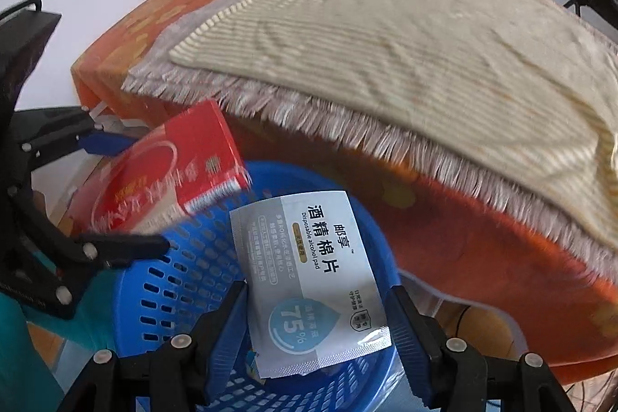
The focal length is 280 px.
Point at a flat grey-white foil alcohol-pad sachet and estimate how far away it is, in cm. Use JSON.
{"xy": [309, 285], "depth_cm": 11.5}
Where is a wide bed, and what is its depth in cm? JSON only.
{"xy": [405, 46], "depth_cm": 20.5}
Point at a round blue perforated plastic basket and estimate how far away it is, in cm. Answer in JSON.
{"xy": [185, 289], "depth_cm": 31.0}
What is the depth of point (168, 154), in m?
0.15
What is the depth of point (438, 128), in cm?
16.6
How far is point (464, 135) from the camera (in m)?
0.16
